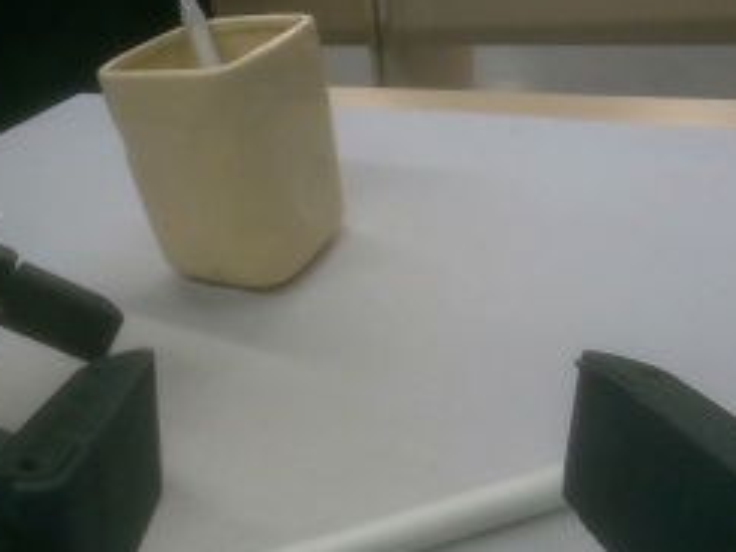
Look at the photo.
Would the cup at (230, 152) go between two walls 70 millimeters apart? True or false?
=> False.
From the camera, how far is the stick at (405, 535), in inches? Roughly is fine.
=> About 8 inches from the camera.
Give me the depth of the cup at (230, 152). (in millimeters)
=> I'd say 279 millimeters.
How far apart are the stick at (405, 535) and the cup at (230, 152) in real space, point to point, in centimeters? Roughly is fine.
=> Around 17 centimeters.
